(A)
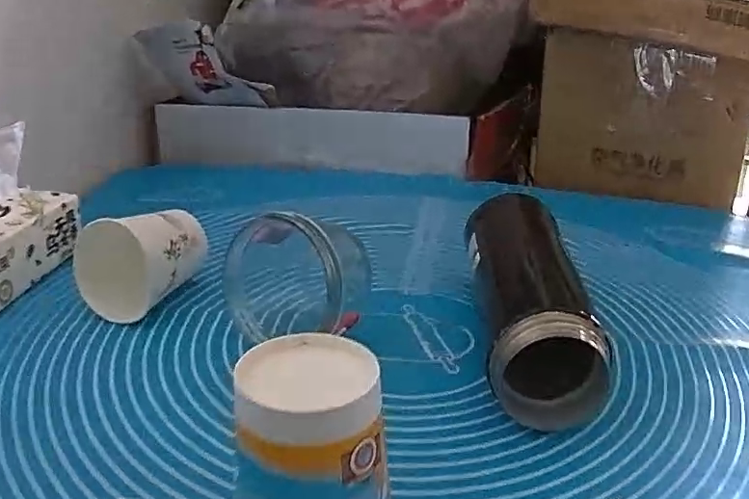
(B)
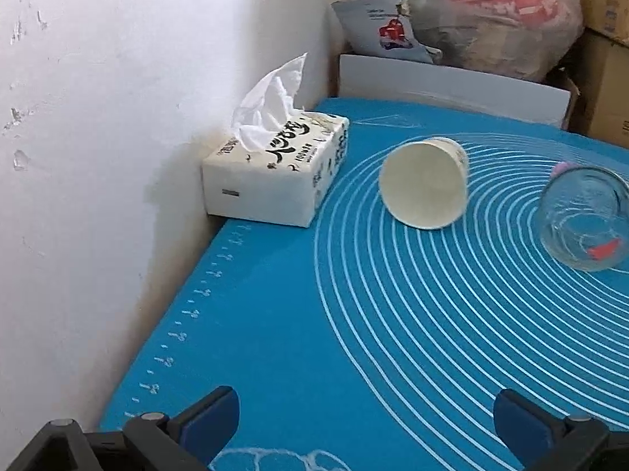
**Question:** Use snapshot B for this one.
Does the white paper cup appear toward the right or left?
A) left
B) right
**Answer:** B

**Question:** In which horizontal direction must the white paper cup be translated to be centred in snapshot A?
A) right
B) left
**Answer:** A

